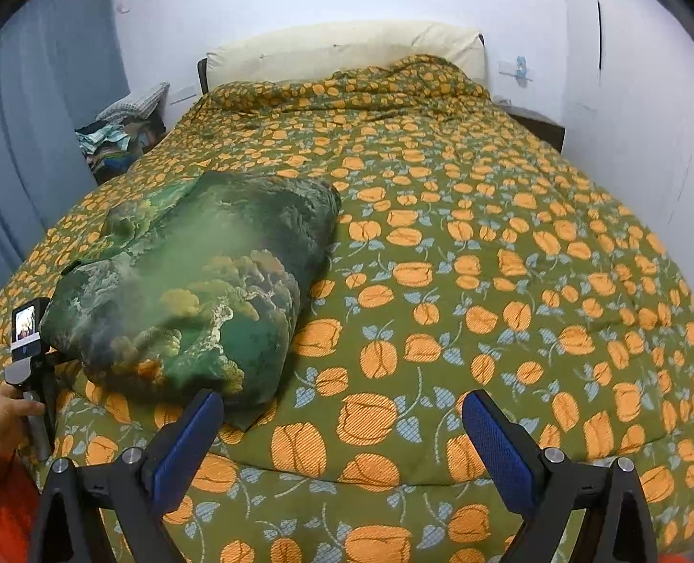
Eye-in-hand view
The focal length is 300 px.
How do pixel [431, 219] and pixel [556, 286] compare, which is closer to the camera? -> pixel [556, 286]
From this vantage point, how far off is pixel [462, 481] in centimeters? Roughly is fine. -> 18 cm
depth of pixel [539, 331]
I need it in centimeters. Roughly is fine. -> 28 cm
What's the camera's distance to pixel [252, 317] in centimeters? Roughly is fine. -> 23 cm
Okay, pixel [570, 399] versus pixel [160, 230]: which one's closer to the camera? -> pixel [570, 399]
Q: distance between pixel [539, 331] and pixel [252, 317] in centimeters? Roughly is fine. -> 30 cm
